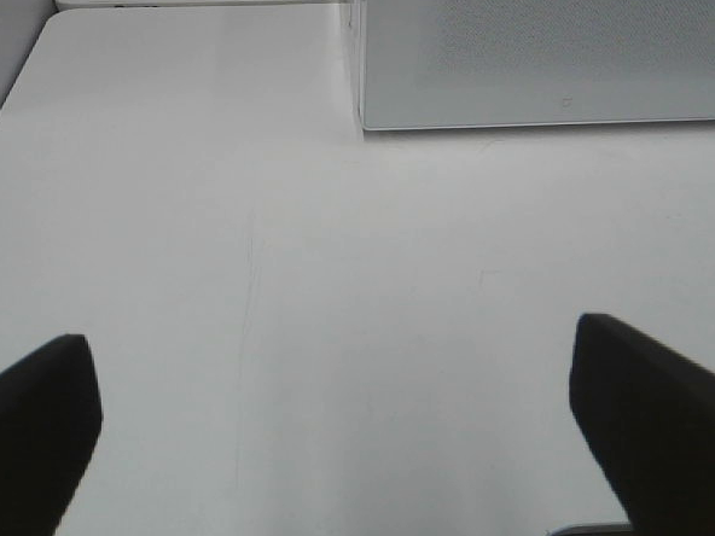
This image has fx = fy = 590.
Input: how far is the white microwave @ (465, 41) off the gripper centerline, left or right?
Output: To be in line with the white microwave, the fingertips should slide 10.1 cm to the right.
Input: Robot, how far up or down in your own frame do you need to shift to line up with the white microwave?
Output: Aligning the fingers with the white microwave, as seen in the wrist camera, takes a vertical move of 3.9 cm up.
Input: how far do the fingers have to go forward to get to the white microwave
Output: In the gripper's forward direction, the gap from the tips to the white microwave measures 36.6 cm.
